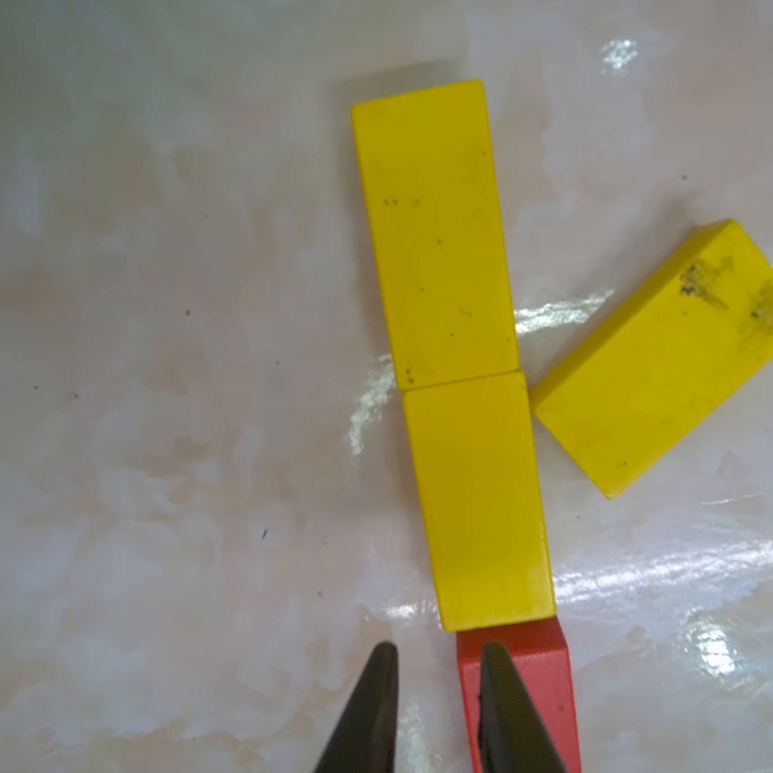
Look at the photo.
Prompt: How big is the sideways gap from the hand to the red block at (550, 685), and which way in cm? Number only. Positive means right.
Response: +2.8

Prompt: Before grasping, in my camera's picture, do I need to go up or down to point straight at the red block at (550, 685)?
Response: down

